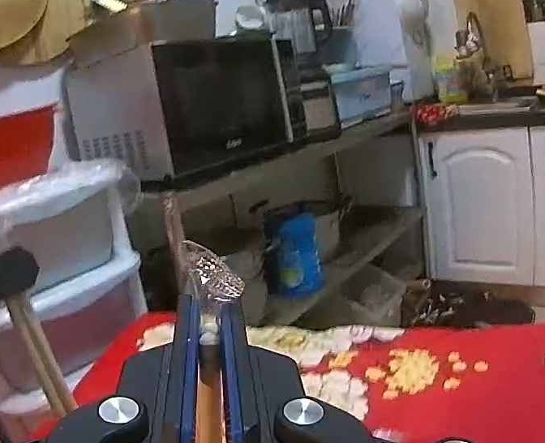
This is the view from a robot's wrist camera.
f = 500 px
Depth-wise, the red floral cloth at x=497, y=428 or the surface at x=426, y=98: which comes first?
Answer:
red floral cloth at x=497, y=428
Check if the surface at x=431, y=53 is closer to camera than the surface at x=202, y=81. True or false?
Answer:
false
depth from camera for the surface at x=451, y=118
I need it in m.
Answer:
1.68
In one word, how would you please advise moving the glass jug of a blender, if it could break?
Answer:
Carefully
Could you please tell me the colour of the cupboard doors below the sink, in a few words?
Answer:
White
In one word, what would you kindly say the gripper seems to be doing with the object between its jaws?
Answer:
Holding
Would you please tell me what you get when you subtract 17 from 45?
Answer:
Subtracting 17 from 45 gives 28.
